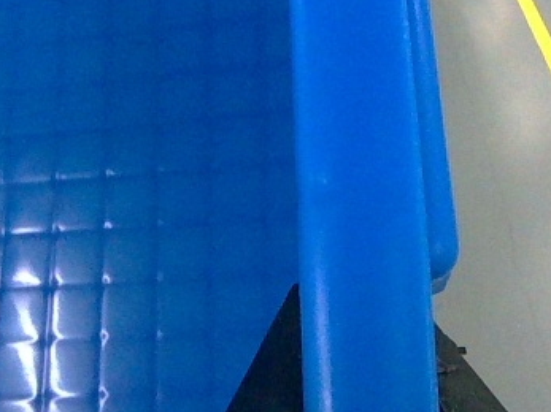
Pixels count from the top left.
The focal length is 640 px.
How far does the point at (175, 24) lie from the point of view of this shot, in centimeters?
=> 25.8 centimeters.
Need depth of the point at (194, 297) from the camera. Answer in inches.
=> 9.4 inches.
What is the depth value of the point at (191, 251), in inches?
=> 9.5 inches.
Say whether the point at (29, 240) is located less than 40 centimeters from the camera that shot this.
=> Yes.
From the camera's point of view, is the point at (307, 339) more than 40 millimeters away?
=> Yes.
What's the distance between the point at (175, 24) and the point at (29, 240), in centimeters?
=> 10.4 centimeters.
